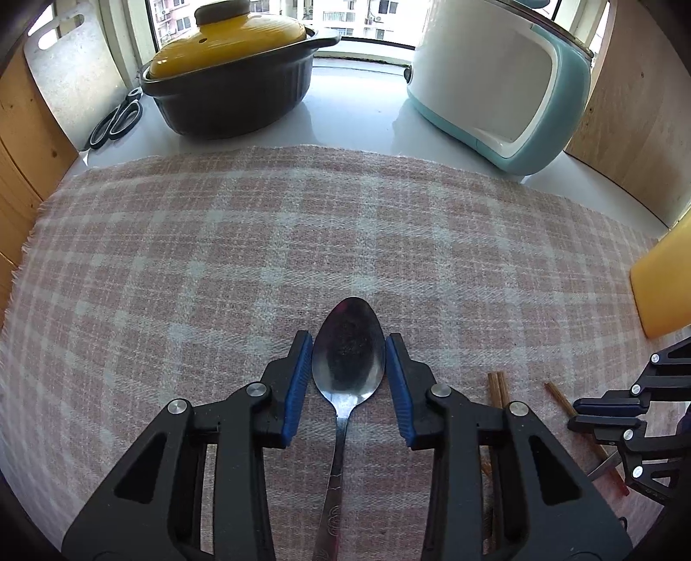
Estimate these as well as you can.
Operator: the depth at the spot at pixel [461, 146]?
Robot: 210 millimetres.
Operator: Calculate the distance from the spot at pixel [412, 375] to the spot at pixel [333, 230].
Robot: The distance is about 96 millimetres.
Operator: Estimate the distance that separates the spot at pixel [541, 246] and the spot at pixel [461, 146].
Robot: They're about 116 millimetres apart.
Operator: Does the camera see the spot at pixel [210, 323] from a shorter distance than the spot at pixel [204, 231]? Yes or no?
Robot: Yes.
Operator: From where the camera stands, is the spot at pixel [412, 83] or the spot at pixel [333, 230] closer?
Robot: The spot at pixel [333, 230] is closer to the camera.
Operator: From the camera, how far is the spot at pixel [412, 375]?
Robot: The spot at pixel [412, 375] sits about 88 millimetres away.
